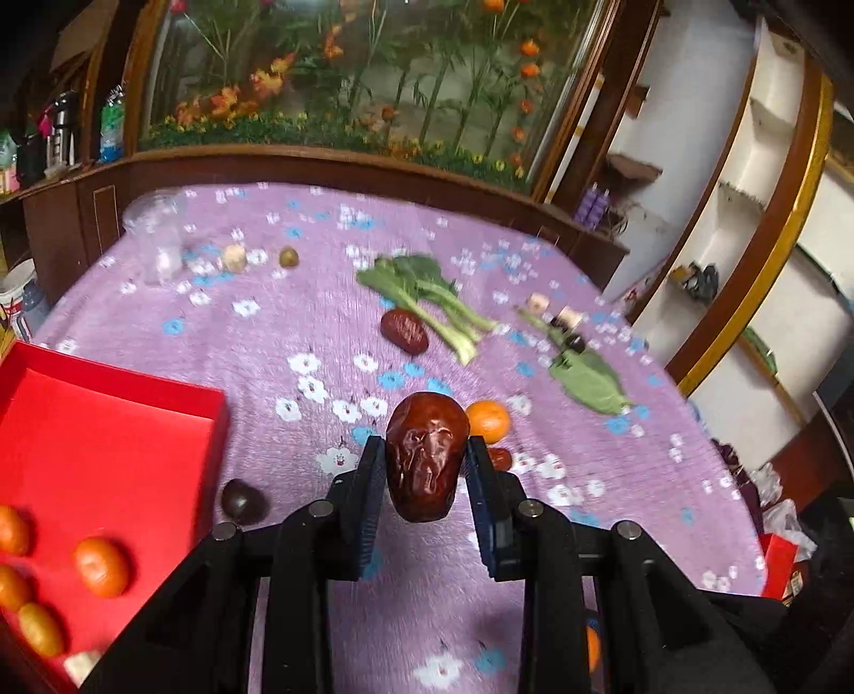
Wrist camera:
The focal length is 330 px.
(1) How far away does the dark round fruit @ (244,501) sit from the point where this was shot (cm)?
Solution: 14.9 cm
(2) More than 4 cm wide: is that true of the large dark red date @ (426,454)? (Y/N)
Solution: N
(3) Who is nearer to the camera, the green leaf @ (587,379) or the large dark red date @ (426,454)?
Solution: the large dark red date
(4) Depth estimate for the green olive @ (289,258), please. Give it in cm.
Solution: 34.5 cm
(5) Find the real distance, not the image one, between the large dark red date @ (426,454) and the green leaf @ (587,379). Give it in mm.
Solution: 309 mm
